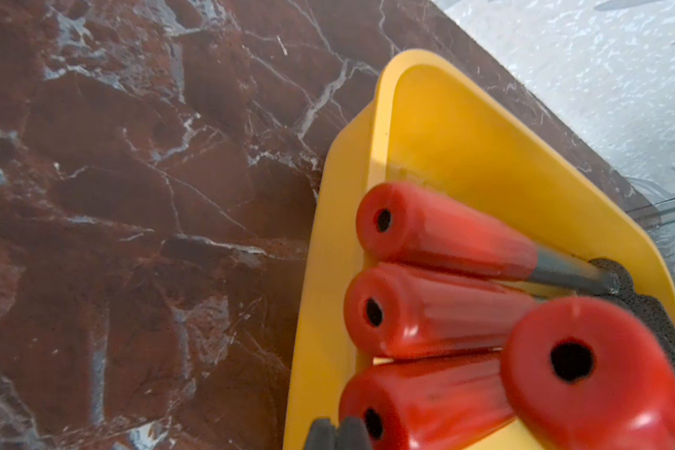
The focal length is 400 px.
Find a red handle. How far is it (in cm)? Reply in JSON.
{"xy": [418, 313], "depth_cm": 10.8}
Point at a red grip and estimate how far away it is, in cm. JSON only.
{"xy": [430, 405], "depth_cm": 10.0}
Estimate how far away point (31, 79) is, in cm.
15.7
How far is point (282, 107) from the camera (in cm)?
23.2
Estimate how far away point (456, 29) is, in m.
0.404
